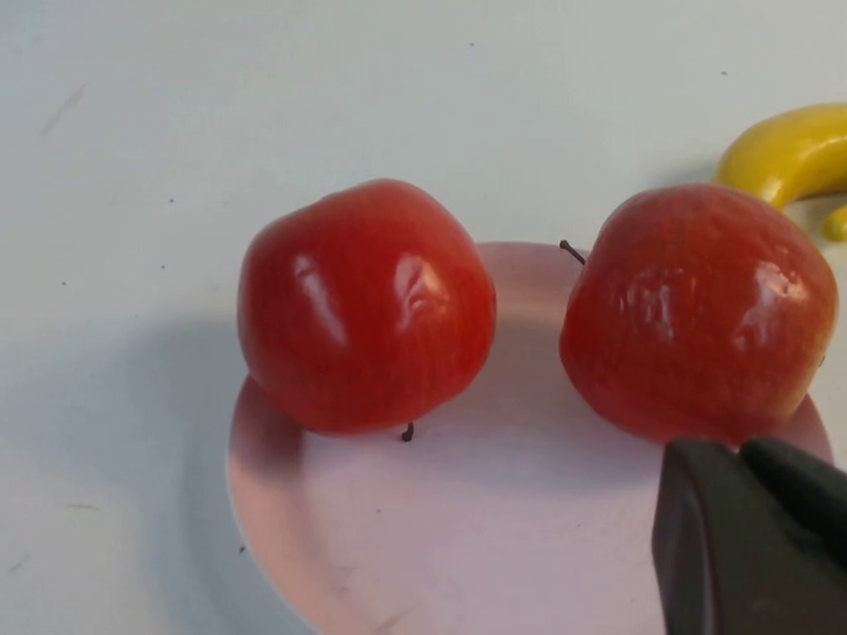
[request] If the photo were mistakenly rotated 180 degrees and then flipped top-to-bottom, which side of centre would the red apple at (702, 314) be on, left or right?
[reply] Left.
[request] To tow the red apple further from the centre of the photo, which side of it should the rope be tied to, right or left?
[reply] Right.
